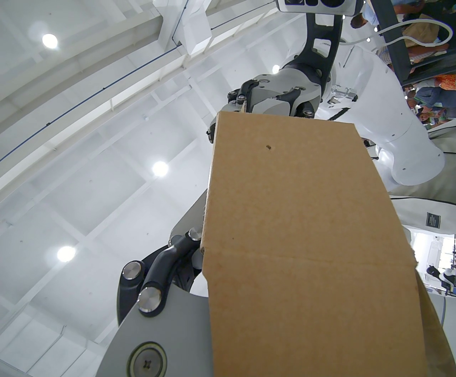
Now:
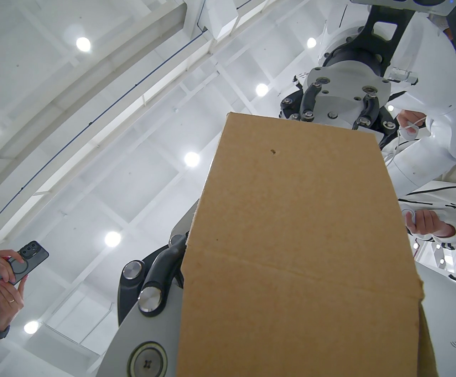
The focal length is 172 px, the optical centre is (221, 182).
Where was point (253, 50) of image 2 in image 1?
[225, 68]
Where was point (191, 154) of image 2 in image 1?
[159, 164]
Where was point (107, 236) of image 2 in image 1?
[60, 250]
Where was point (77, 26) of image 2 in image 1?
[44, 24]
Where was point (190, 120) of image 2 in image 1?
[161, 129]
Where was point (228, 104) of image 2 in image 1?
[199, 117]
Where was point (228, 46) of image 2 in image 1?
[202, 62]
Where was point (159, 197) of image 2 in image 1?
[121, 208]
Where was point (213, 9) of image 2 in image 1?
[189, 25]
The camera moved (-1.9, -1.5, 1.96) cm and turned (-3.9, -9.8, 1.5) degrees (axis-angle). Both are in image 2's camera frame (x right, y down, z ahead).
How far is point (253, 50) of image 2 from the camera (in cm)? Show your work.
In image 1: (225, 68)
Lens distortion: too large to triangulate
Estimated depth ≈ 352.9 cm
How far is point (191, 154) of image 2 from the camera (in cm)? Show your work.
In image 1: (159, 164)
Lens distortion: small
With the camera's turn undone = (159, 164) rotated by (3.9, 9.8, -1.5) degrees = (190, 154)
Shift in x = 190 - 191 = -1 px, too small to triangulate
Estimated depth ≈ 369.2 cm
